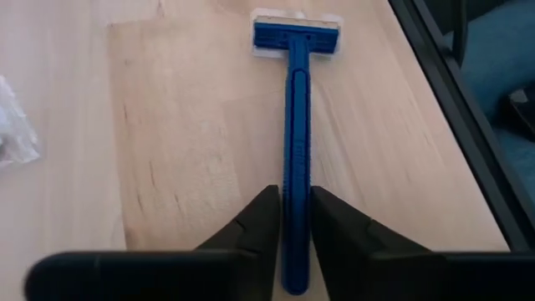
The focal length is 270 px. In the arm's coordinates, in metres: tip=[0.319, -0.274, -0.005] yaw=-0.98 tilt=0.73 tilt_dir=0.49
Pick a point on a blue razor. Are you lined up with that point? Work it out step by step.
Blue razor: at (296, 142)
Going straight down, the gripper lands at: (294, 200)
Offset right in the image ≈ -0.001 m
Offset up in the image ≈ 0.020 m
Image right, in the arm's axes = (cos(yaw), sin(yaw)) = (cos(-0.98), sin(-0.98)) = (0.557, -0.830)
Image up, in the arm's axes = (-sin(yaw), cos(yaw)) = (0.830, 0.557)
Move = offset right × image right + offset up × image up = -0.001 × (0.557, -0.830) + 0.020 × (0.830, 0.557) = (0.016, 0.012) m
Target = tip + move = (0.319, -0.274) + (0.016, 0.012) = (0.335, -0.262) m
Length of the move = √(0.016² + 0.012²) = 0.02000 m
Lined up (within 0.02 m)? 0.02000 ≥ 0.02, so no
